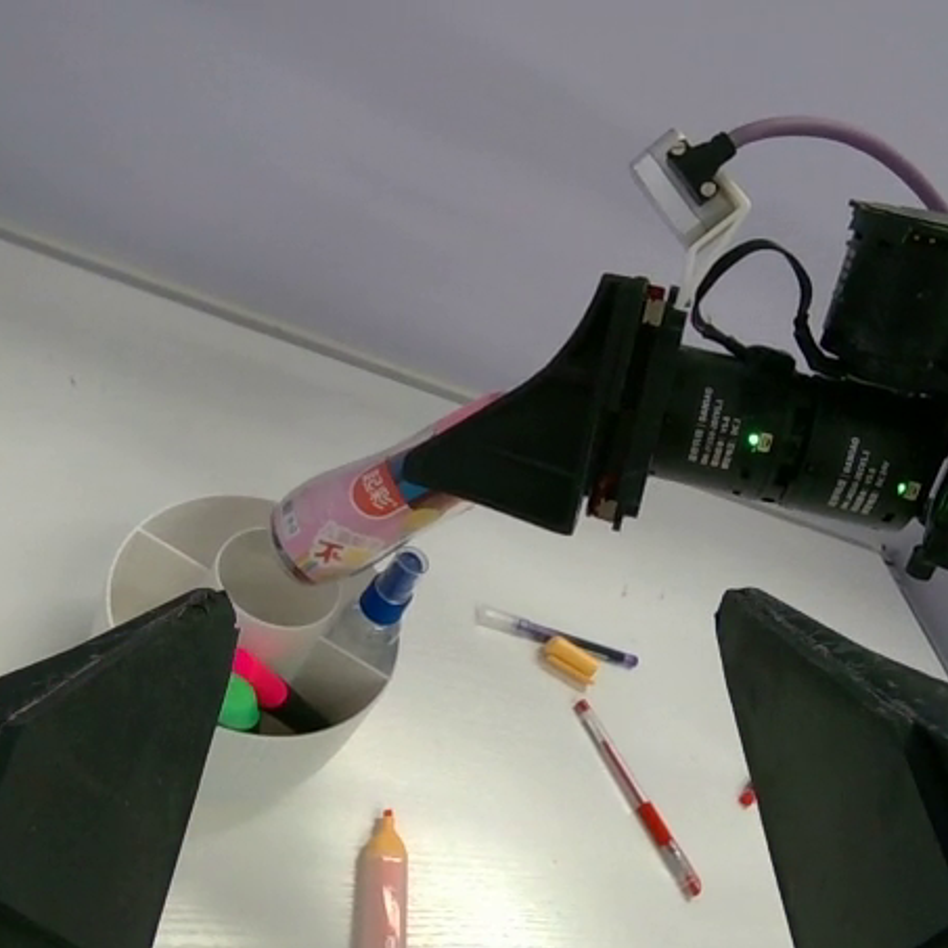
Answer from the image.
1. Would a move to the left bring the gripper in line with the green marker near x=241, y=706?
yes
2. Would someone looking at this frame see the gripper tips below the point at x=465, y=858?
no
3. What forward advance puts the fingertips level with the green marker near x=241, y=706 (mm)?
76 millimetres
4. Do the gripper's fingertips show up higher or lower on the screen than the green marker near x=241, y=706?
higher
